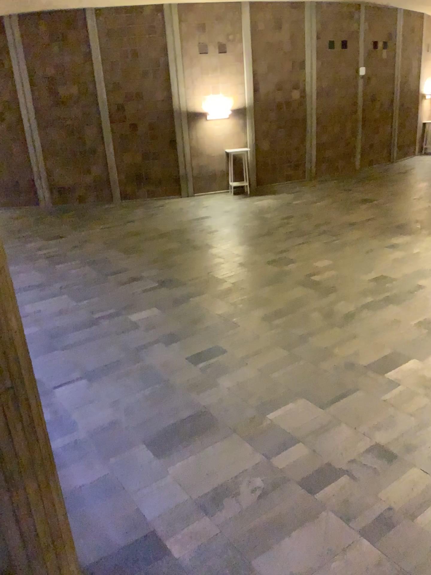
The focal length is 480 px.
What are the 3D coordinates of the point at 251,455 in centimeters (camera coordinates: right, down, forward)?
(26, 122, 334)

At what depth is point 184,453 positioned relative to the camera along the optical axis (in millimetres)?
3414

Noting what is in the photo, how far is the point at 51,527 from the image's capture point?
212cm

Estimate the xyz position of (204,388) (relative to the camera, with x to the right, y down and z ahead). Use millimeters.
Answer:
(-90, 939, 4176)

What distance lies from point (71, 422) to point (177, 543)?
152 centimetres

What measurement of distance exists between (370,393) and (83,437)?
232 centimetres

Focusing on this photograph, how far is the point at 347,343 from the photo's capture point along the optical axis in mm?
4723

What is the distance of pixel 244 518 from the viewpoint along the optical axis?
2830mm

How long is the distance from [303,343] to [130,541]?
2.62 metres

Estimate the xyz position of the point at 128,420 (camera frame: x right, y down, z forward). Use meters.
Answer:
(-0.69, 1.11, 3.83)

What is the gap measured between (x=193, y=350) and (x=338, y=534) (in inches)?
94.1

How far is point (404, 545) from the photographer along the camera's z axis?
259 centimetres

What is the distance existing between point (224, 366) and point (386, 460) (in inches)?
67.1

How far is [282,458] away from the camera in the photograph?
129 inches

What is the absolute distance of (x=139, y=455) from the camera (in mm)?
3416

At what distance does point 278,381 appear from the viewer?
4.18 m

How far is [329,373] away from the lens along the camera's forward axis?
4262mm
